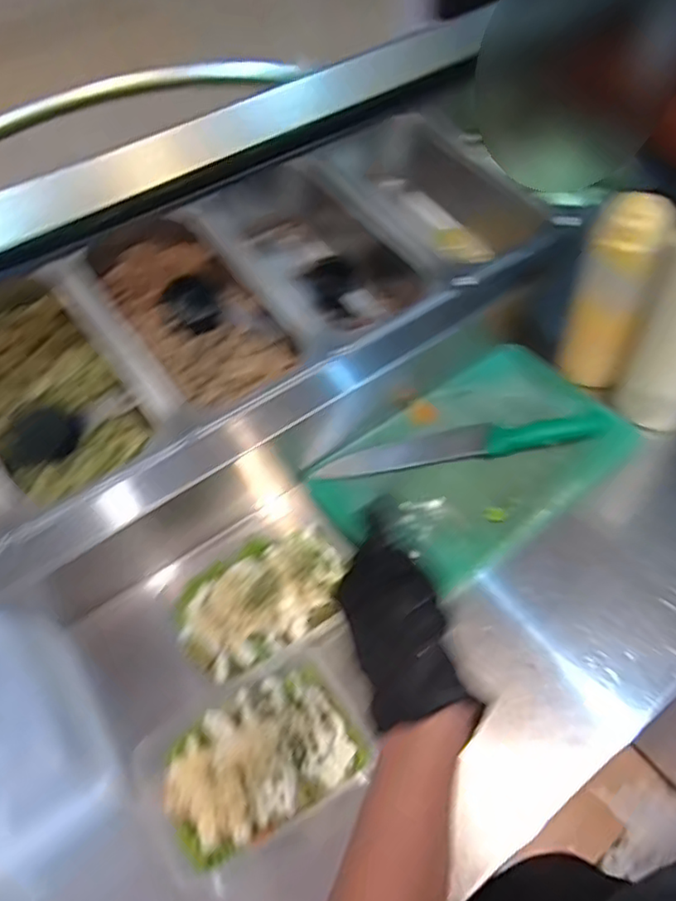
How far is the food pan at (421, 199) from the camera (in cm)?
87.5
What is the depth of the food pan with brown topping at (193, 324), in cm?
74.7
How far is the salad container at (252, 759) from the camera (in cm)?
52.4
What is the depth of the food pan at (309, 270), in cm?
80.7
